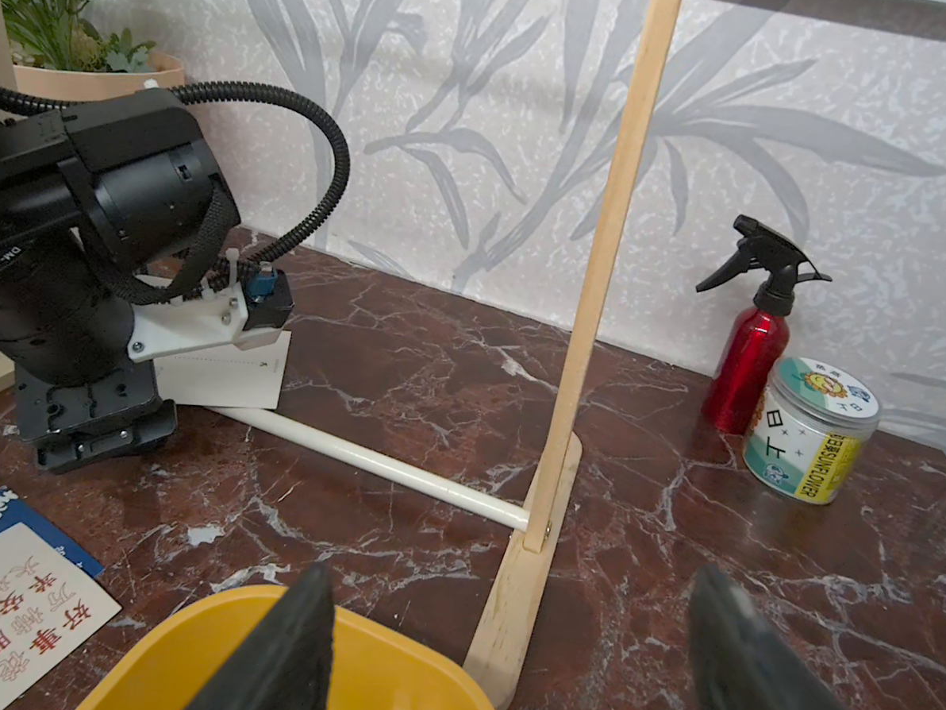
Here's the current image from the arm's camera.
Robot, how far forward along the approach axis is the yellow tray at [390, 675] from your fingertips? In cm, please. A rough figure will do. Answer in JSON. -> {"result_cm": 8}
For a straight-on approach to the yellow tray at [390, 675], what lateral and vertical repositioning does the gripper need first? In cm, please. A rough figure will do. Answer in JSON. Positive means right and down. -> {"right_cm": -5, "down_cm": 17}
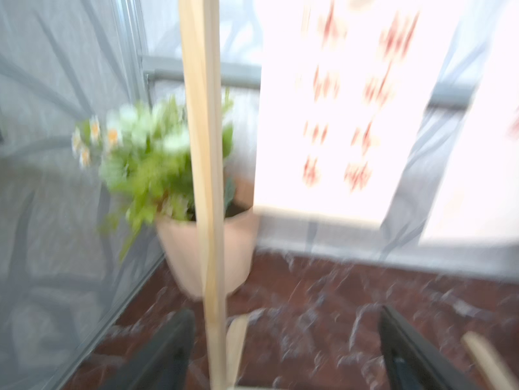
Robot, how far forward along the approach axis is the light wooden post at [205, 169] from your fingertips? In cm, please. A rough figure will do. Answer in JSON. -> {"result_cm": 7}
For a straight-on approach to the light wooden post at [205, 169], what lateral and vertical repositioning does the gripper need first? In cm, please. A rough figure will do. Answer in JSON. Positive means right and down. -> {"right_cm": -5, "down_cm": -4}
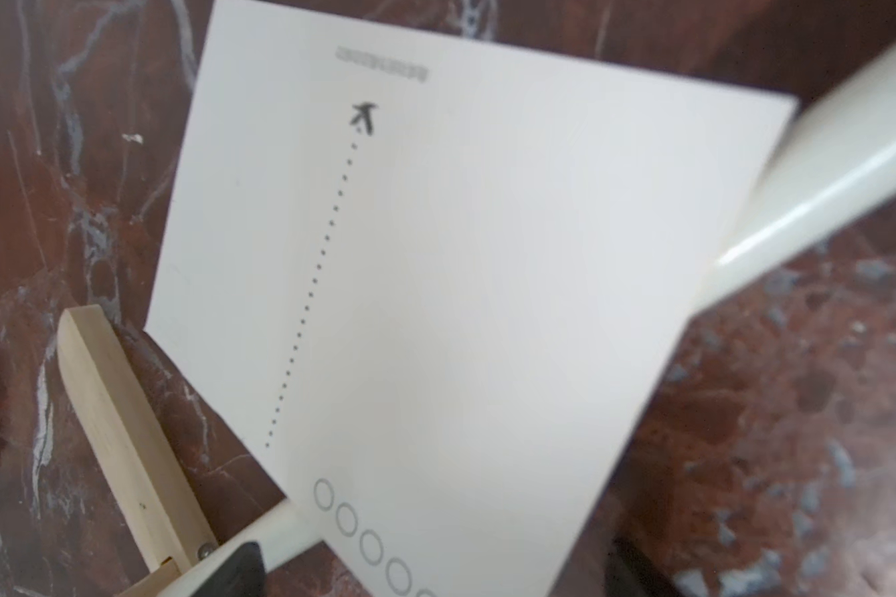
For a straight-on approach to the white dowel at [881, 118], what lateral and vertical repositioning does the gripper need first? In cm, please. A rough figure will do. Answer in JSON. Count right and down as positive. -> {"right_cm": 5, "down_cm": -8}
